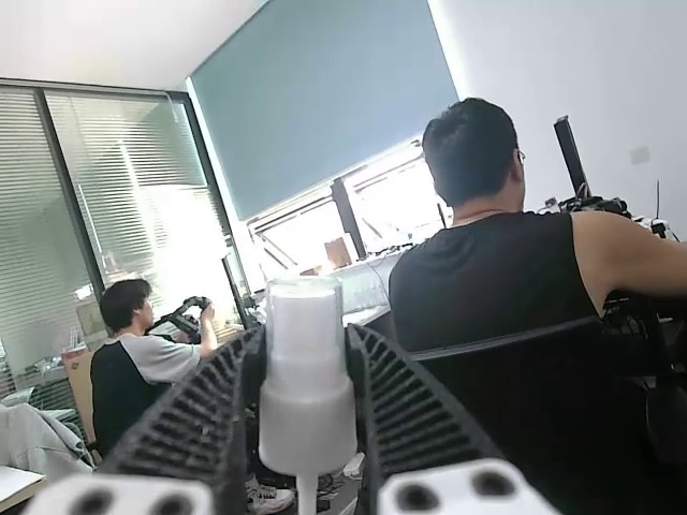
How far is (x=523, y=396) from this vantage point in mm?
687

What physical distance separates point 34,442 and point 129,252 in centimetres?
213.6

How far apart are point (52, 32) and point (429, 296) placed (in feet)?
9.76

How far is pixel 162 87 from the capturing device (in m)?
3.64

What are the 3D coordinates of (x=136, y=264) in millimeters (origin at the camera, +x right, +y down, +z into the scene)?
(-1380, 84, 3361)

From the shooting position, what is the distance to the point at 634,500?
26.64 inches

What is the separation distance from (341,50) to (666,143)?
1.67 metres

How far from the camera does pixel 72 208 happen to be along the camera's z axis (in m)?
3.19

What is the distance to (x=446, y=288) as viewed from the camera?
787mm

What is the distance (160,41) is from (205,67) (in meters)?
0.38

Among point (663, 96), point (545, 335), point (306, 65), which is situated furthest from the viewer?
point (306, 65)

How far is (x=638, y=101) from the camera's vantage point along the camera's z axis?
203.2 centimetres

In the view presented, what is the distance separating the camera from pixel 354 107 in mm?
2771

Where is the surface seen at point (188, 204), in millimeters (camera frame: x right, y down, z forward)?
(-1107, -357, 3623)

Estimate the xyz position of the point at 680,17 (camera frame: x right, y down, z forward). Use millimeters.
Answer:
(1345, -921, 1890)

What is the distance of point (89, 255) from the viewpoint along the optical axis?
3.19m

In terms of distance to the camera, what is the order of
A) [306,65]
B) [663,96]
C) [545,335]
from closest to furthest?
[545,335], [663,96], [306,65]

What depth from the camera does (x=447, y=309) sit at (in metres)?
0.78

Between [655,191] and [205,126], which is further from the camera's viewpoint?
[205,126]

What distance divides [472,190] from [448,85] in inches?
70.42

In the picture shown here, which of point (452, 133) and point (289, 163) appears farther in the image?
point (289, 163)

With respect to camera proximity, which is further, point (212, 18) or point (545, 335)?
point (212, 18)

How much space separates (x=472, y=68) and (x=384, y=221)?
0.93 meters
